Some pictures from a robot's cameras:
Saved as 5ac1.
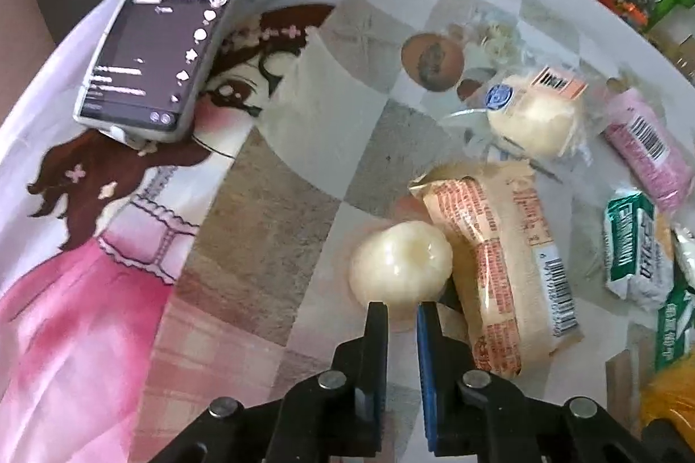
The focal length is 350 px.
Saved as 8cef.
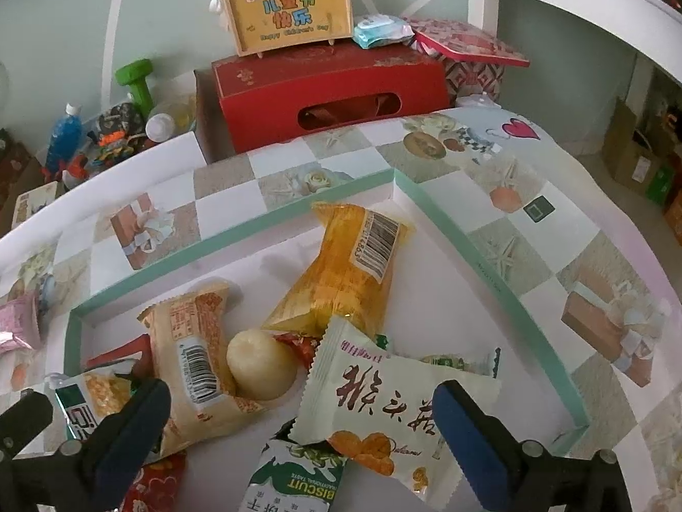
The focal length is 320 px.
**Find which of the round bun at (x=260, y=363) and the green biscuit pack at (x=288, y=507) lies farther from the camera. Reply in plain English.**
The round bun, by depth.

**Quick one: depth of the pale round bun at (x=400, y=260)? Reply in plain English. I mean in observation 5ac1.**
It's roughly 11.6 cm from the lens.

